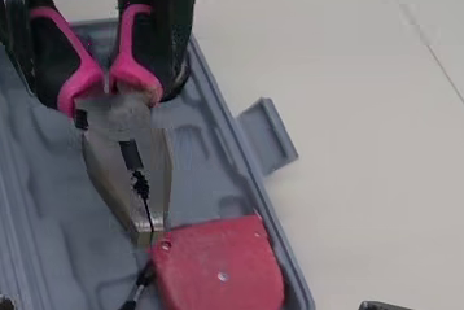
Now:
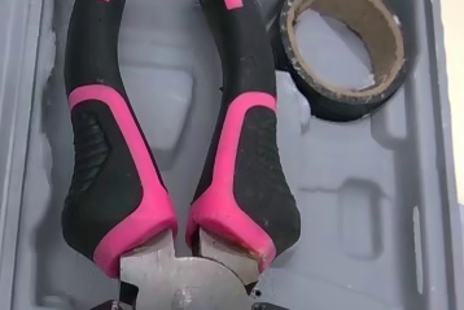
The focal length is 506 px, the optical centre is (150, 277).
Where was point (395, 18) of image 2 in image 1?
hidden
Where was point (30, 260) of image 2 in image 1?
[29, 198]
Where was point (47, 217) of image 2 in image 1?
[30, 179]
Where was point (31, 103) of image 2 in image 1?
[5, 129]
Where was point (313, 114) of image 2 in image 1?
hidden
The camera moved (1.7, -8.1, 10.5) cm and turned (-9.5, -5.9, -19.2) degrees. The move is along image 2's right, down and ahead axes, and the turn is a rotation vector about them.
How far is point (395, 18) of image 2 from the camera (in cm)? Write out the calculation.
Same point in image 1: hidden, so can't triangulate
Depth ≈ 14.9 cm
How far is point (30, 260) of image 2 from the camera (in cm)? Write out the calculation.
Same point in image 1: (29, 198)
Lens distortion: small
With the camera's turn undone = (29, 198) rotated by (9.5, 5.9, 19.2) degrees = (125, 84)
Shift in y = 84 − 260 = -176 px
Pixels from centre = 84 − 277 = -193 px
Depth = (focal length × move down − pixels from centre × move ahead) ÷ shift = (506 × (-8.1) − (-193) × 10.5) ÷ (-176) = (-4098.6 − (-2026.5)) ÷ (-176) = -2072.1 ÷ (-176) = 11.8 cm
